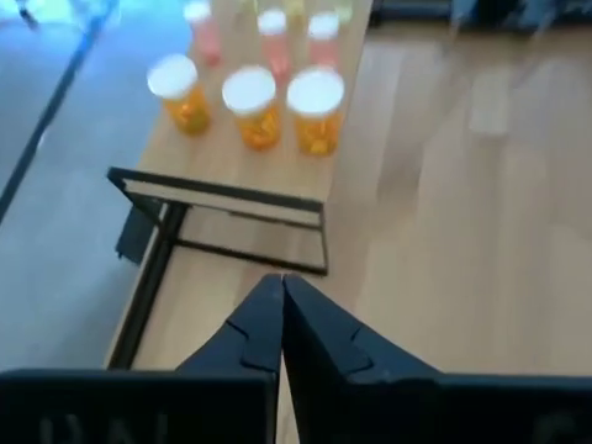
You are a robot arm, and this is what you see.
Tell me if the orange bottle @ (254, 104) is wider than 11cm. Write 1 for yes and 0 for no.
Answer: 0
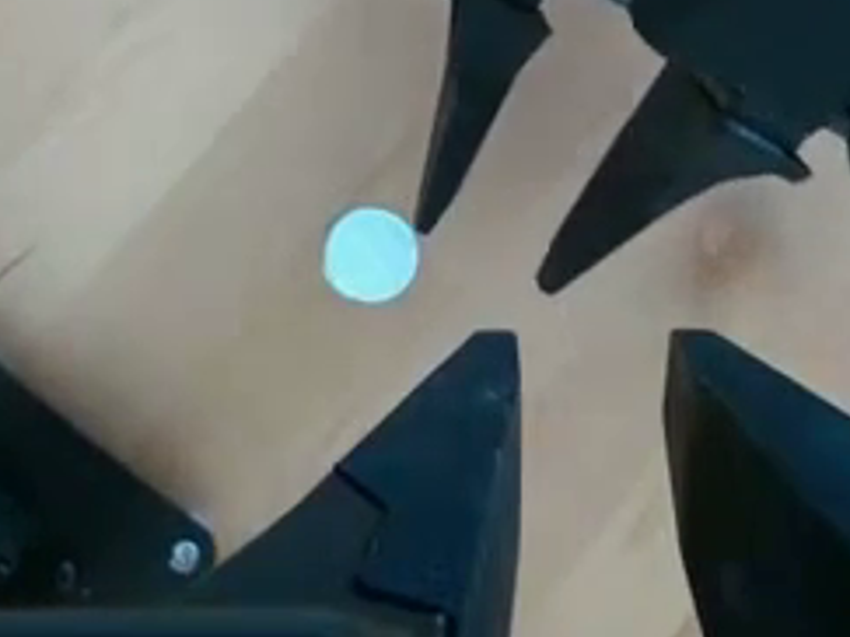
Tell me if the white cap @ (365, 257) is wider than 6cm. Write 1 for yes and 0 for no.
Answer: 0
